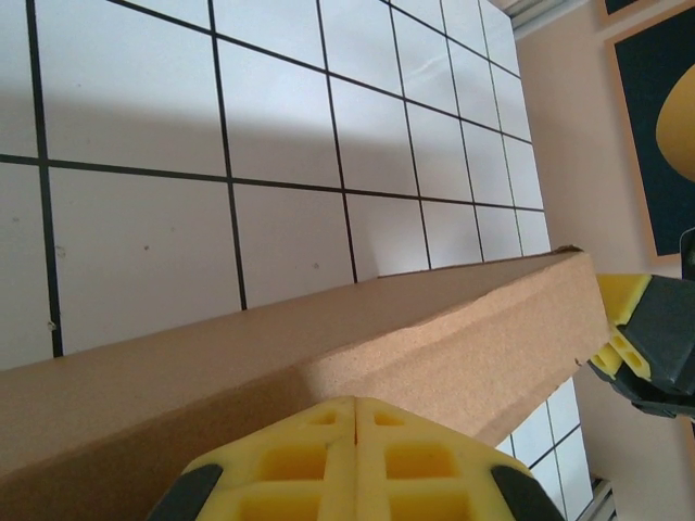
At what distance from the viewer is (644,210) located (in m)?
0.583

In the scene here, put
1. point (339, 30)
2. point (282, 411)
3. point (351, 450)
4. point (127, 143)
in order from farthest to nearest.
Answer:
point (339, 30), point (127, 143), point (282, 411), point (351, 450)

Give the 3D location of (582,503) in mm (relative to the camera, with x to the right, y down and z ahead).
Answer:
(312, 316, 559)

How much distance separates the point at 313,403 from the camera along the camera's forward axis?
10.4 cm

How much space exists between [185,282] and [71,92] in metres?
0.114

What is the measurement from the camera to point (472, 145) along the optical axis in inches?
19.66

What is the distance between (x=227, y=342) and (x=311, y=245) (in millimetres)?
166

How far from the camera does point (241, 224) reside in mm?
276

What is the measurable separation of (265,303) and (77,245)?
0.111 m

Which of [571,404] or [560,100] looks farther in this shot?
[560,100]

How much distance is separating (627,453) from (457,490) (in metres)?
0.714

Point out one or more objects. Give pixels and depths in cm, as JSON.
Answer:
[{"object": "cardboard wall", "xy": [325, 347], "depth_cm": 11.4}]

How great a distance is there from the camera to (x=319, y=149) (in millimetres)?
333

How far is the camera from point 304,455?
0.072 m

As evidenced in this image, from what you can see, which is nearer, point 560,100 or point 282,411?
point 282,411

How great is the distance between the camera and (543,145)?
67.0cm

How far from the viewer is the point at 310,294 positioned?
0.993ft

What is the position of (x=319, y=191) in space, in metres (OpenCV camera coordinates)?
(-0.019, -0.054, 0.326)
